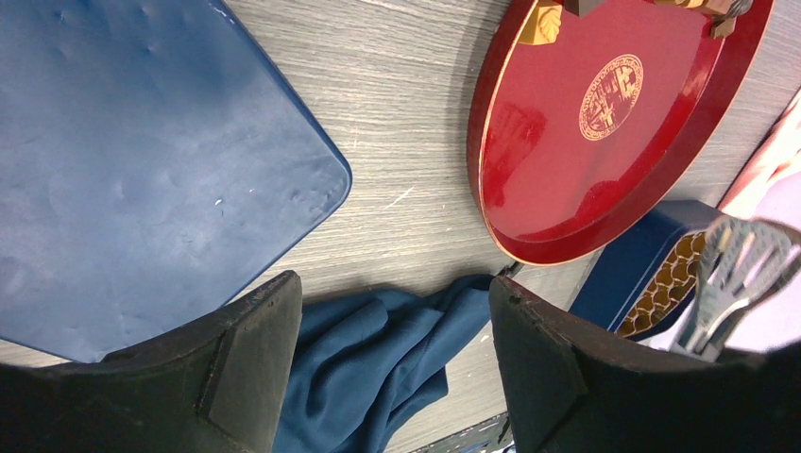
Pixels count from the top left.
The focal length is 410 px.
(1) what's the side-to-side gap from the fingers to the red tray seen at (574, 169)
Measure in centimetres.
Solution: 15.7 centimetres right.
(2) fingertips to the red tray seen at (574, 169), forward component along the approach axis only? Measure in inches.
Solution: Approx. 7.5 inches.
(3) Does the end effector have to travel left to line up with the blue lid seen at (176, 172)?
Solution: Yes.
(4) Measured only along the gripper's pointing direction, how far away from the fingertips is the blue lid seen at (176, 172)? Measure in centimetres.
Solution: Approx. 6.4 centimetres.
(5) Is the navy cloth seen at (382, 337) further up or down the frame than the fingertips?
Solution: Down.
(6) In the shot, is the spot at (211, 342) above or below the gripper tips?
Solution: Below.
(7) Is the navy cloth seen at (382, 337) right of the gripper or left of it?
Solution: Left.
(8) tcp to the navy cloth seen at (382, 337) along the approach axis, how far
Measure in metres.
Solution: Approx. 0.054 metres.
